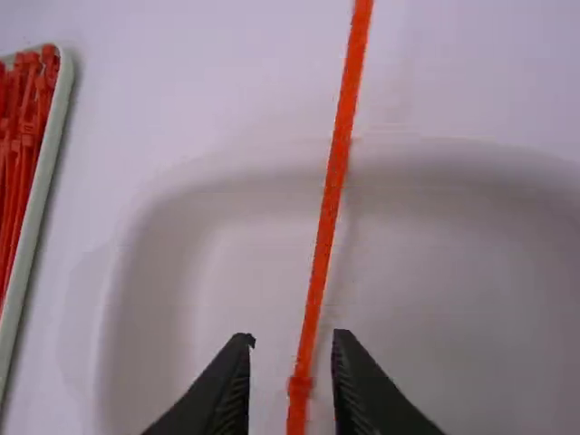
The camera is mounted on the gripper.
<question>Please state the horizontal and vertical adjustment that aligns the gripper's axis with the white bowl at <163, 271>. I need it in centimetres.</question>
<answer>Left by 6.4 cm, then down by 2.5 cm.</answer>
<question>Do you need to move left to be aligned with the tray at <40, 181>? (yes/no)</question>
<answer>Yes.</answer>
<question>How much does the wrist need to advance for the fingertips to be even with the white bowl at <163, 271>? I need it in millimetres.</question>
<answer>76 mm.</answer>
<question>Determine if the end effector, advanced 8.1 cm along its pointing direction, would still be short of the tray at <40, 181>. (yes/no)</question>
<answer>Yes.</answer>
